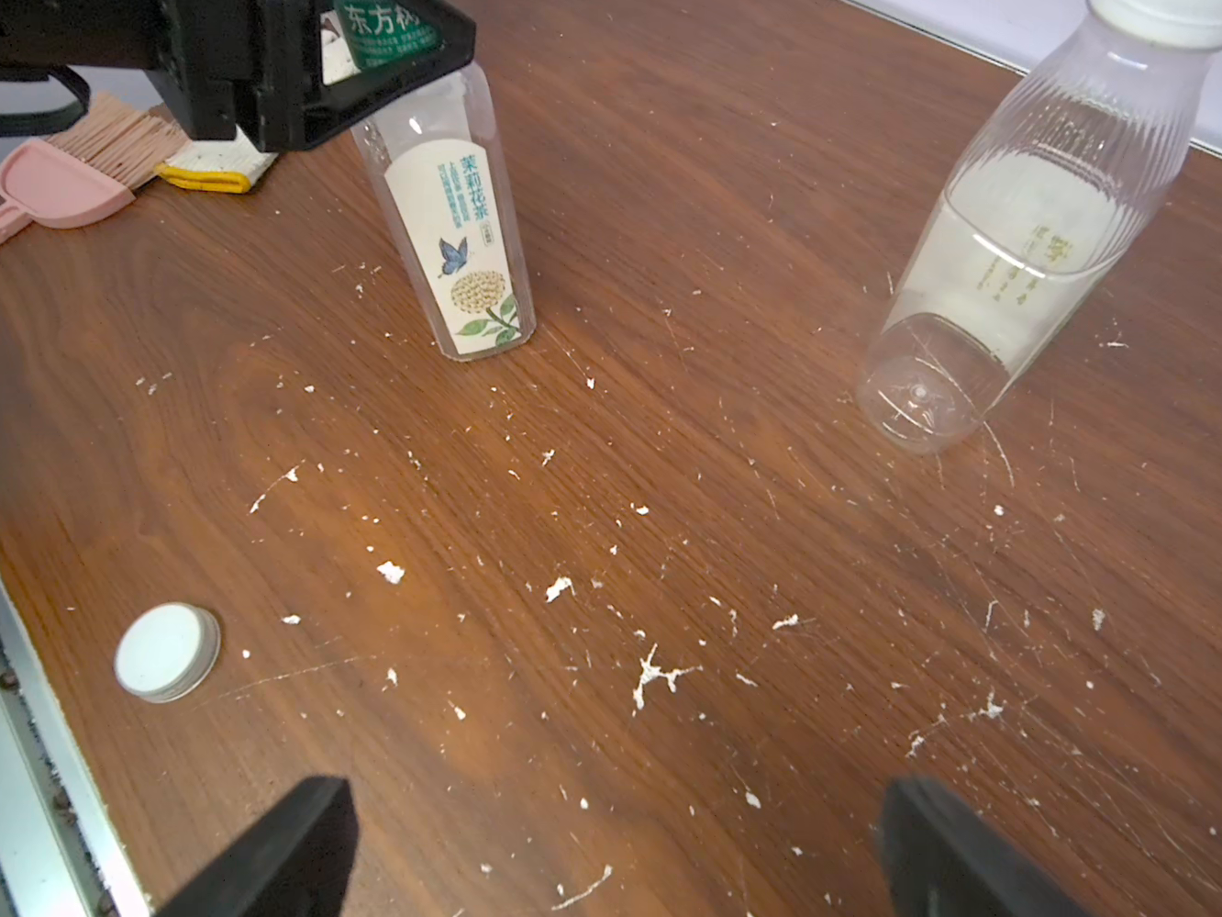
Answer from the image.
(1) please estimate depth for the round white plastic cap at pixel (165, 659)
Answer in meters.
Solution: Its depth is about 0.284 meters.
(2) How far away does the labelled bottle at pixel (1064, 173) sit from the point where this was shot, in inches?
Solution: Roughly 7.9 inches from the viewpoint.
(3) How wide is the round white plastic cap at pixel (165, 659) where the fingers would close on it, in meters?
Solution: 0.046 meters or so.
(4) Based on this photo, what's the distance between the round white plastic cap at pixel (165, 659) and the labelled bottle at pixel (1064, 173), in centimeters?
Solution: It comes to 40.0 centimeters.
